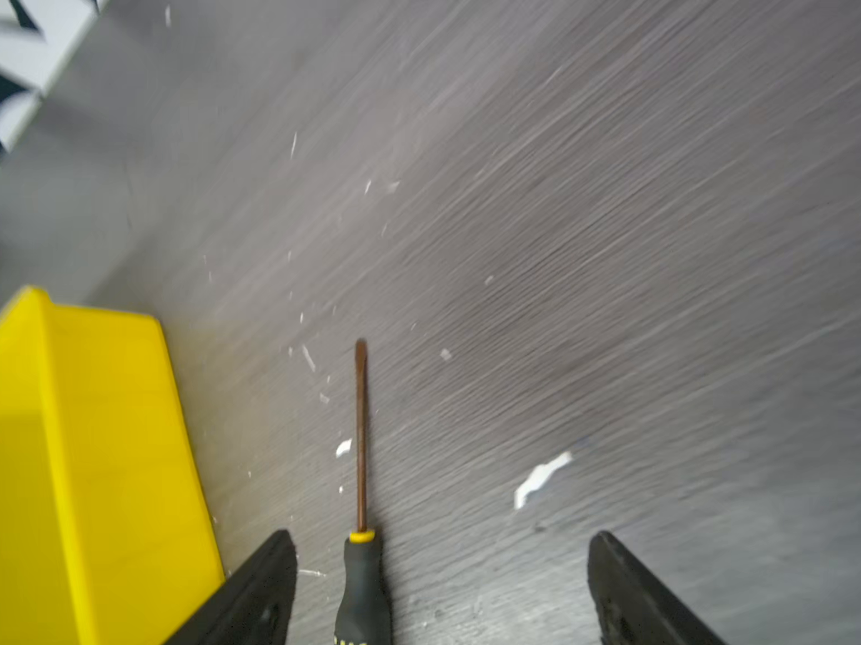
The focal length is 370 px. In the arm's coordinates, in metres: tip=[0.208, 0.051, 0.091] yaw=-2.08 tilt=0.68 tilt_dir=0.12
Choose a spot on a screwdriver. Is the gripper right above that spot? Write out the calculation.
Screwdriver: pixel (362, 623)
Spot straight below the gripper: (534, 466)
Offset right in the picture ≈ -0.080 m
Offset up in the picture ≈ -0.074 m
Picture right, in the arm's axes = (cos(yaw), sin(yaw)) = (cos(-2.08), sin(-2.08)) = (-0.487, -0.873)
Picture up, in the arm's axes = (-sin(yaw), cos(yaw)) = (0.873, -0.487)
Move = offset right · picture right + offset up · picture up = -0.080 · (-0.487, -0.873) + (-0.074) · (0.873, -0.487) = (-0.026, 0.106) m
Goal = tip + move = (0.208, 0.051) + (-0.026, 0.106) = (0.182, 0.157) m
Length of the move = √((-0.026)² + 0.106²) = 0.109 m
Lined up (within 0.02 m)? 0.109 ≥ 0.02, so no
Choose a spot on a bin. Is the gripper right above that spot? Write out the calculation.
Bin: pixel (77, 558)
Spot straight below the gripper: (534, 466)
Offset right in the picture ≈ -0.219 m
Offset up in the picture ≈ -0.053 m
Picture right, in the arm's axes = (cos(yaw), sin(yaw)) = (cos(-2.08), sin(-2.08)) = (-0.487, -0.873)
Picture up, in the arm's axes = (-sin(yaw), cos(yaw)) = (0.873, -0.487)
Move = offset right · picture right + offset up · picture up = -0.219 · (-0.487, -0.873) + (-0.053) · (0.873, -0.487) = (0.060, 0.217) m
Goal = tip + move = (0.208, 0.051) + (0.060, 0.217) = (0.268, 0.268) m
Length of the move = √(0.060² + 0.217²) = 0.225 m
Lined up (within 0.02 m)? 0.225 ≥ 0.02, so no
